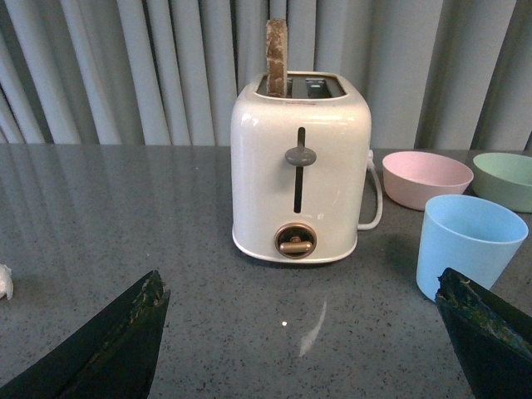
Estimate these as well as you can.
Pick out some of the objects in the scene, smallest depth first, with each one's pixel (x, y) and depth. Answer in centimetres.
1. white toaster: [299, 159]; 24.0 cm
2. brown bread slice: [277, 29]; 30.0 cm
3. light blue cup: [476, 238]; 30.4 cm
4. pink bowl: [411, 179]; 51.1 cm
5. green bowl: [488, 163]; 51.2 cm

